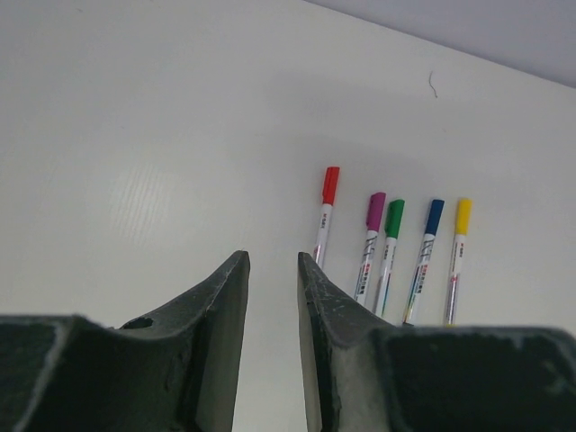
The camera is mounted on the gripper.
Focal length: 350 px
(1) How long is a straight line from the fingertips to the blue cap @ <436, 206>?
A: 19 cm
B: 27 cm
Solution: B
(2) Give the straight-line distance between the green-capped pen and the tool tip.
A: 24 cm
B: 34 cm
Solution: A
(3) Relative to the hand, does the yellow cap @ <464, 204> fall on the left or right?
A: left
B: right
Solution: B
